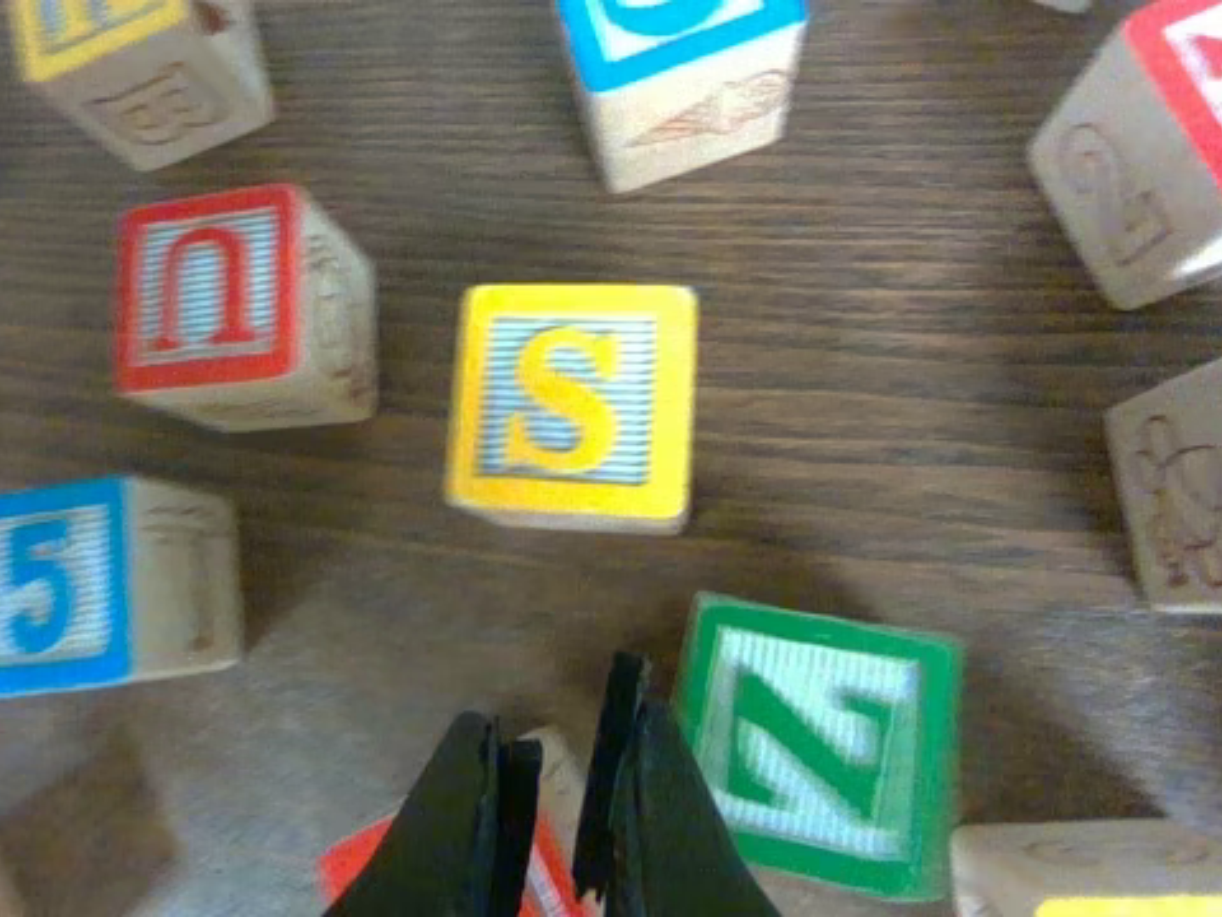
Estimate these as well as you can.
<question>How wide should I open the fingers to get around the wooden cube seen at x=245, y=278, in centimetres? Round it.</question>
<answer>4</answer>
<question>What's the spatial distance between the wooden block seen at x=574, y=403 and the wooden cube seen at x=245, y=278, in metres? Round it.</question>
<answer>0.05</answer>
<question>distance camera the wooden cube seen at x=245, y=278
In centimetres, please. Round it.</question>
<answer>12</answer>
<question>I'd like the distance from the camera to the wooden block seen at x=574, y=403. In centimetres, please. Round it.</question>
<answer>11</answer>
